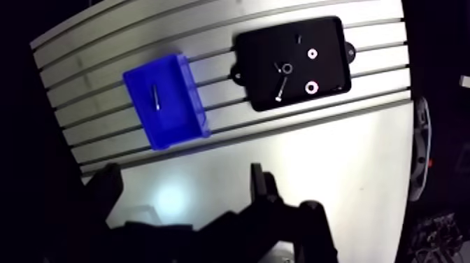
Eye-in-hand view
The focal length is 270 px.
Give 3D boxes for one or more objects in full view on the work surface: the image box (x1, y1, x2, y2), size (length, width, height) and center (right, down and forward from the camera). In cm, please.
blue plastic bin: [123, 55, 211, 150], [16.1, 11.1, 7.5], [-11.6, -5.3, 47.4] cm

